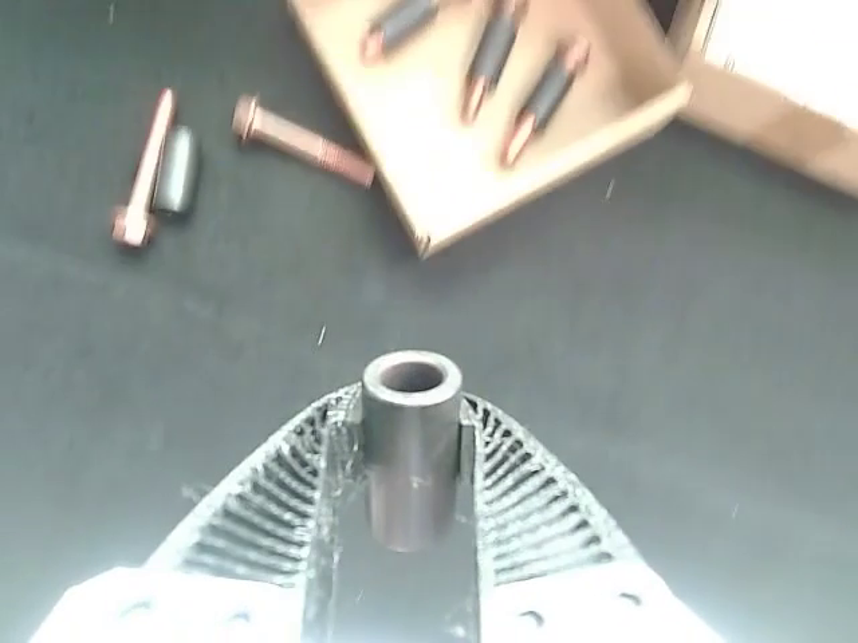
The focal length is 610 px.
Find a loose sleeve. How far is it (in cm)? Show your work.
Position in the image: (176, 169)
Edges: (170, 213), (187, 128)
Span in the image = √((187 - 170)² + (213 - 128)²) = 87 px
True span ≈ 4.3 cm
Distance from the camera = focal length · true span / span in the image = 610 · 4.3 / 87 = 30.1 cm
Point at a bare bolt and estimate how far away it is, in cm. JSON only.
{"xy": [302, 141], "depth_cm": 31.5}
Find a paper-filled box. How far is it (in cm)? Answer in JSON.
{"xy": [791, 68], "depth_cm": 32.0}
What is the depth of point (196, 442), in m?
0.312
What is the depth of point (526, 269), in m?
0.329
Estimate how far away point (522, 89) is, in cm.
33.4
